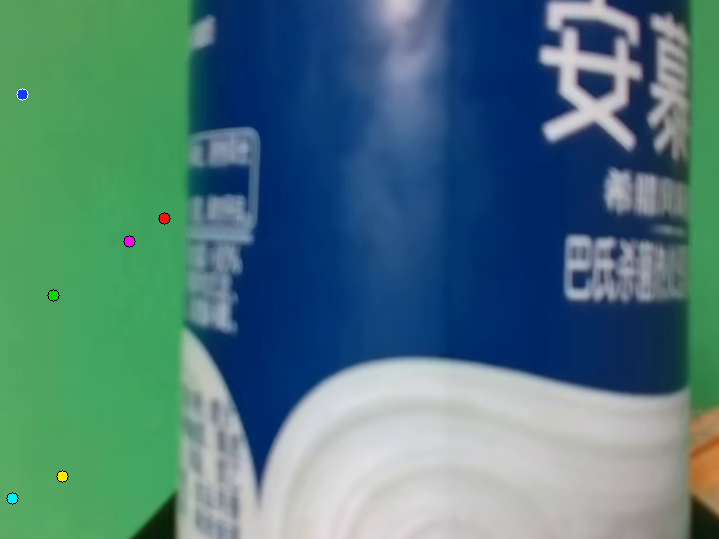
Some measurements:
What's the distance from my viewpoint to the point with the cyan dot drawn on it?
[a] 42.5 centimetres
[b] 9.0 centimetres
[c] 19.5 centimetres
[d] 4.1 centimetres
c
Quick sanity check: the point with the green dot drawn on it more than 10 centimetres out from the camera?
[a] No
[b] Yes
b
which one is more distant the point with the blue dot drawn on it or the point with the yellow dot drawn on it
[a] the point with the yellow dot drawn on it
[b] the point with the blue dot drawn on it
b
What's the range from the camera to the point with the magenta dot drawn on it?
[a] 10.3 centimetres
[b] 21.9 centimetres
b
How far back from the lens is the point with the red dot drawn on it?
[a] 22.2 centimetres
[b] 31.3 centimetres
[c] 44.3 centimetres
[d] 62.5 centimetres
a
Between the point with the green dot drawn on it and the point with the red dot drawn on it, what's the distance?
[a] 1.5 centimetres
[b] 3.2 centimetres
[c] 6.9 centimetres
b
